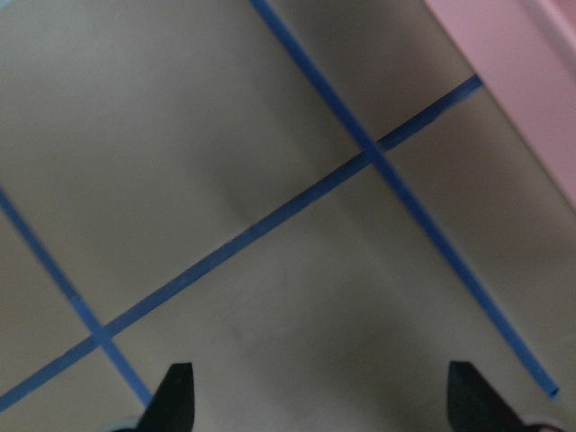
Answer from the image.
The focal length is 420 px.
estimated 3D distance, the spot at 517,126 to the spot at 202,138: 22.3 cm
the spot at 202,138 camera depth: 30.5 cm
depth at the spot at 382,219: 30.2 cm
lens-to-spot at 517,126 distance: 29.4 cm
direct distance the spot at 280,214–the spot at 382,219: 7.3 cm
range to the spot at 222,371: 31.5 cm
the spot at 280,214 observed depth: 30.6 cm
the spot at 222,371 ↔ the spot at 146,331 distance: 6.5 cm
